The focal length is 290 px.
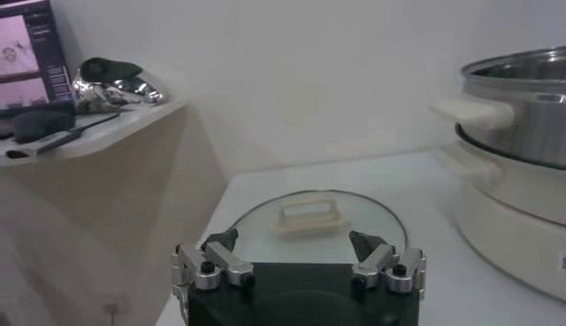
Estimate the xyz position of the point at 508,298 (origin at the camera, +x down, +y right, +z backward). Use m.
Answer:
(0.143, 0.239, -0.306)

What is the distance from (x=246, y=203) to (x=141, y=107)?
0.292m

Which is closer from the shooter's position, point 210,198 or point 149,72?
point 149,72

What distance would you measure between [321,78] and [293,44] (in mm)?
93

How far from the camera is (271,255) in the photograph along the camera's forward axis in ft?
1.394

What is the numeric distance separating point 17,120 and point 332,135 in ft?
1.885

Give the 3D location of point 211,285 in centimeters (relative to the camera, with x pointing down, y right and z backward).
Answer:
(6.0, -3.6, -14.3)

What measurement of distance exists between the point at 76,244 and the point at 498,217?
1.042 m

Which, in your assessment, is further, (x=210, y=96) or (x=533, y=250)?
(x=210, y=96)

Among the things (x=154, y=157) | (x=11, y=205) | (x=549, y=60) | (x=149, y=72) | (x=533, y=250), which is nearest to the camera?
(x=533, y=250)

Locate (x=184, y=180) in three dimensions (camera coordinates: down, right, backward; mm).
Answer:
(42, -262, -760)

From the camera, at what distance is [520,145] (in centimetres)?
26.9

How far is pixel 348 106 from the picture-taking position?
0.658 meters

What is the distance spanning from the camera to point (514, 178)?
28.5 centimetres

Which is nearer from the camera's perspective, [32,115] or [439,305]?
[439,305]

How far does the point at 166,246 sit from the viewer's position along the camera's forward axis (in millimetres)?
849

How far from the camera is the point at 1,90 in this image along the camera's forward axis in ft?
2.204

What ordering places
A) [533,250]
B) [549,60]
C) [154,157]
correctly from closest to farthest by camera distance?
1. [533,250]
2. [549,60]
3. [154,157]

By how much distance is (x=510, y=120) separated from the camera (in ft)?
0.879

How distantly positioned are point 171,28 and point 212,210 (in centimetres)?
45.2

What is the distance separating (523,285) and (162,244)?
0.822m

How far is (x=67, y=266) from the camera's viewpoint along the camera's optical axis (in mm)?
909

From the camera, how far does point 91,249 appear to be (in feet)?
2.865
